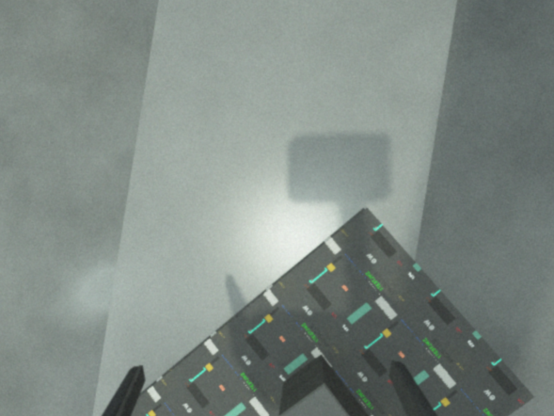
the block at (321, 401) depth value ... 0.162m
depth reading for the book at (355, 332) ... 0.194m
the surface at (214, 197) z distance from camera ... 0.216m
